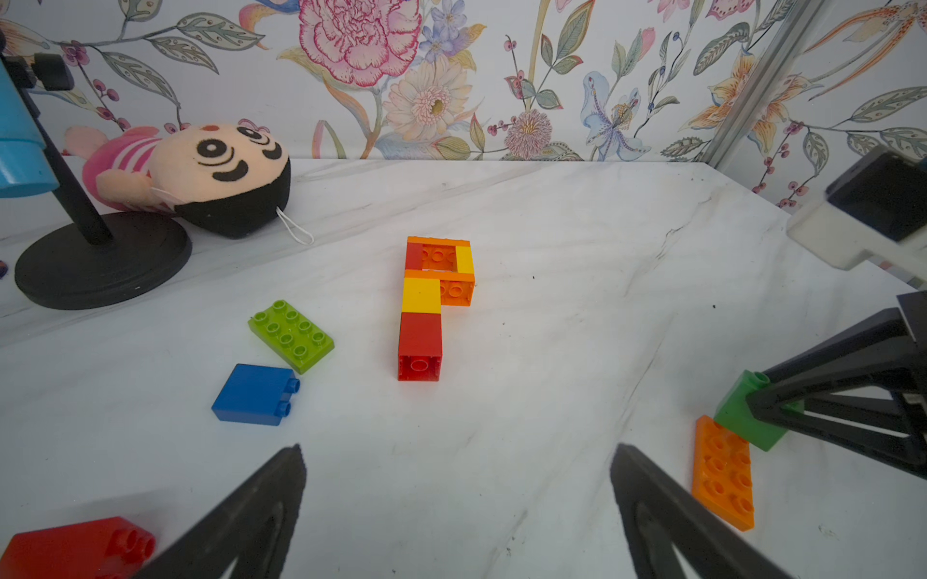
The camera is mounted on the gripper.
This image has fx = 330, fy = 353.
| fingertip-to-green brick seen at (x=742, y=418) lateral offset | 18cm right |
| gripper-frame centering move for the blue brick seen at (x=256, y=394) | 13cm left, then 7cm down |
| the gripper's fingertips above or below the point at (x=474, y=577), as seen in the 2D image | above |
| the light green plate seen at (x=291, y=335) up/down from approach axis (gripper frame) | 6cm down |
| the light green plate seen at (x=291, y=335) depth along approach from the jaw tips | 14cm |
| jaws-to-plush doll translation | 22cm left, then 4cm up, then 22cm forward |
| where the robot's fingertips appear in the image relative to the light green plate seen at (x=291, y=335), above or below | below |
